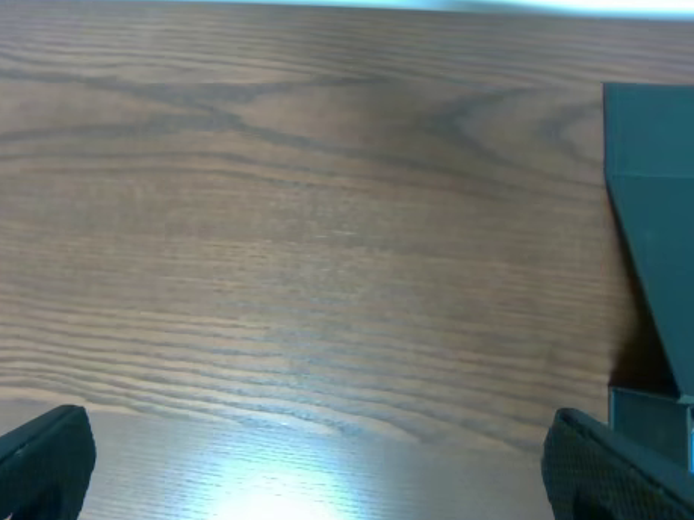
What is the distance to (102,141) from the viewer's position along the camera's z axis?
40.6cm

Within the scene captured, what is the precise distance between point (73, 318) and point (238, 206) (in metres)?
0.163

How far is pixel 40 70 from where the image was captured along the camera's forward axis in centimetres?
41.5

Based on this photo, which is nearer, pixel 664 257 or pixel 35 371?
pixel 664 257

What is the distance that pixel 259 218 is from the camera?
1.305ft

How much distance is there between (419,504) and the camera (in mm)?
370

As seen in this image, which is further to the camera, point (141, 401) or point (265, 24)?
point (265, 24)

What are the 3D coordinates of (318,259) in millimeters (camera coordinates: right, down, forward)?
(-24, -1, 393)

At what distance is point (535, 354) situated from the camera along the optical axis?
0.384 m

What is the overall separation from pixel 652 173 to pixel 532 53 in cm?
13.5

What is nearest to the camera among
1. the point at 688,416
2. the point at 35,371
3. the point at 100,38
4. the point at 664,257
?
the point at 688,416

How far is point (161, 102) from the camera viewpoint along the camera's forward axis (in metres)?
0.411

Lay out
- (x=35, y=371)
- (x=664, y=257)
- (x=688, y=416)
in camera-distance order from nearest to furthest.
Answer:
(x=688, y=416)
(x=664, y=257)
(x=35, y=371)

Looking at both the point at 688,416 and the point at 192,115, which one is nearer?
the point at 688,416

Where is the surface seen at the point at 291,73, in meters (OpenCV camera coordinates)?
(-0.048, -0.159, 0.415)

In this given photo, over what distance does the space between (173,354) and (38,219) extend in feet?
0.541

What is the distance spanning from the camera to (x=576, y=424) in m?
0.088

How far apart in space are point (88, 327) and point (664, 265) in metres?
0.435

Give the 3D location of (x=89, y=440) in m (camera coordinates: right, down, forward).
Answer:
(-0.052, 0.036, 0.095)

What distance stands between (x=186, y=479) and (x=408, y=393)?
0.604ft

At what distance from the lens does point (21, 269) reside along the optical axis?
0.391 m

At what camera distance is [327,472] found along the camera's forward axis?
37.2cm

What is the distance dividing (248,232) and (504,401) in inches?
9.36
